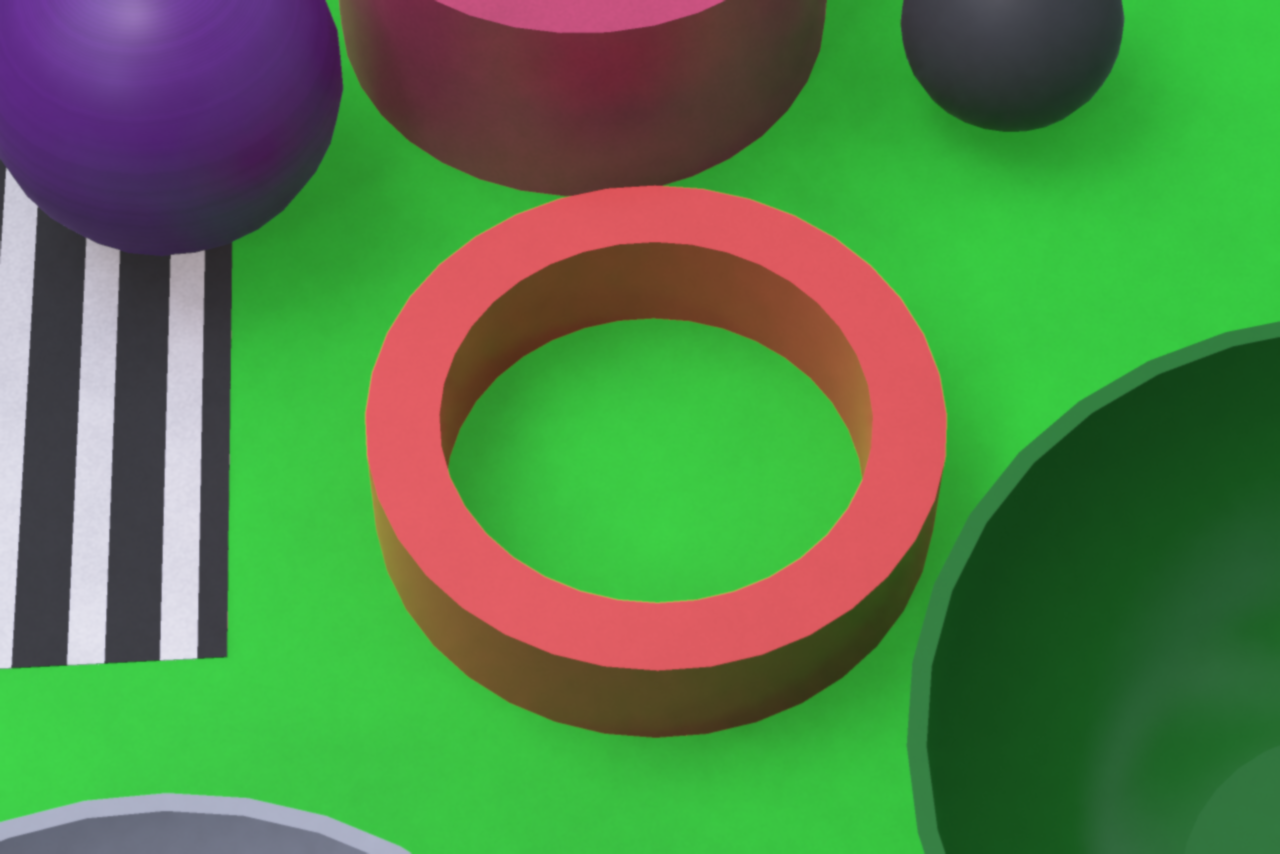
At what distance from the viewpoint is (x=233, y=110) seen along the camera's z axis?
1.767ft

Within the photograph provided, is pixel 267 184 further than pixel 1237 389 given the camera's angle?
Yes

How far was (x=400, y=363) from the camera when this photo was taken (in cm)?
54.2

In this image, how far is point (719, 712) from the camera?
523 millimetres

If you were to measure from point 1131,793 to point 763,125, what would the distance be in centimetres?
15.8

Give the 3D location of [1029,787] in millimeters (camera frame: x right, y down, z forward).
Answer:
(64, 59, 501)

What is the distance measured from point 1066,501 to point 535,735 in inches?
3.95

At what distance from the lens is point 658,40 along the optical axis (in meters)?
0.558

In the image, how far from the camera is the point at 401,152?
0.599 m

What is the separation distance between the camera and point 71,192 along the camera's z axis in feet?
1.790

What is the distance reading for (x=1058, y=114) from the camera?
0.585m

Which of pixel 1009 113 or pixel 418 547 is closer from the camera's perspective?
pixel 418 547

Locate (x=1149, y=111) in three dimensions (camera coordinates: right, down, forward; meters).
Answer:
(0.101, -0.062, 0.606)

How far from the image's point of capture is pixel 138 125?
535 millimetres

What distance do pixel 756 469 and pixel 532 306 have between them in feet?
0.167

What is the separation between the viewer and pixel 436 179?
0.596 meters

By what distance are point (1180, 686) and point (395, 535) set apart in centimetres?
13.7

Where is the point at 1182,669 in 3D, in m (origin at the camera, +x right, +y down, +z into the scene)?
(0.093, 0.041, 0.524)

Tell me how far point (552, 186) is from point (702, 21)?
51mm

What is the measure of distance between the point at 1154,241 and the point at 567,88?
0.118 m

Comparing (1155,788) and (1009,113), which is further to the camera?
(1009,113)
